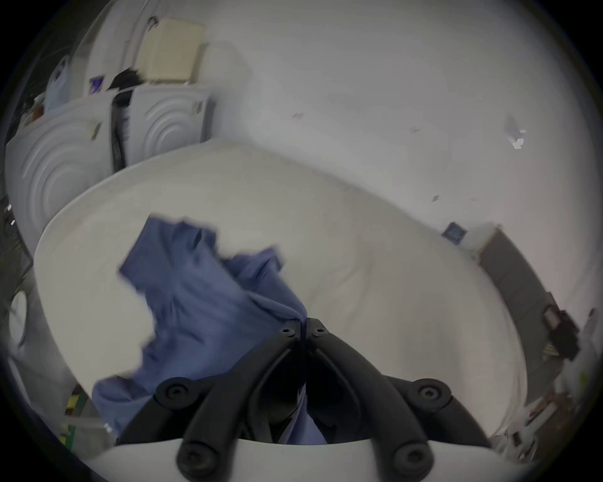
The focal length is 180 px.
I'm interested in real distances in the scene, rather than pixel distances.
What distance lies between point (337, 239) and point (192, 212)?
39.1cm

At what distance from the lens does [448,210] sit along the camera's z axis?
2.986 ft

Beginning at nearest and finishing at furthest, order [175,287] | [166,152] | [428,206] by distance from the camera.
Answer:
[175,287] < [166,152] < [428,206]

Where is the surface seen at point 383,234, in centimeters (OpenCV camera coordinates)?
(30.0, -2.5, 61.4)

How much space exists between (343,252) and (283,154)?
851 mm

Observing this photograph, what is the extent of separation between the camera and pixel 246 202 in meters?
0.48

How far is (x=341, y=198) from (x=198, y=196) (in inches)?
21.49

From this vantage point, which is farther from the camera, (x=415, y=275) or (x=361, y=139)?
(x=361, y=139)

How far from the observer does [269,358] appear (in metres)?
0.07

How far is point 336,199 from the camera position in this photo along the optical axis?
705mm

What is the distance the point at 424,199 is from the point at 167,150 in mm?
1560

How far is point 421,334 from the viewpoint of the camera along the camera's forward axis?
0.33m

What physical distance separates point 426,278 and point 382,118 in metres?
0.84

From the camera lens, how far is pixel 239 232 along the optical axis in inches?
15.39

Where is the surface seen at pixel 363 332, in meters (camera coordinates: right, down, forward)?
(0.118, 0.175, 0.304)

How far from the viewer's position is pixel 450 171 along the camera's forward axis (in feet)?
2.56

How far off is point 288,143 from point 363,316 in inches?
40.24

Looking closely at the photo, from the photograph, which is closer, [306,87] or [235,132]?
[306,87]

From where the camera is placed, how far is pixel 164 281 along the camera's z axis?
0.23 meters

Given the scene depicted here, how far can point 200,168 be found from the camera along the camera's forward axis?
56.4 centimetres

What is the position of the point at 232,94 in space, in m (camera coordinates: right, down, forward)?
(-0.464, -0.982, 0.865)

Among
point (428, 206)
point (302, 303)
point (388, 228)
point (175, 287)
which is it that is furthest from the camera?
point (428, 206)

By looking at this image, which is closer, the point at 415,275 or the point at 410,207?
the point at 415,275
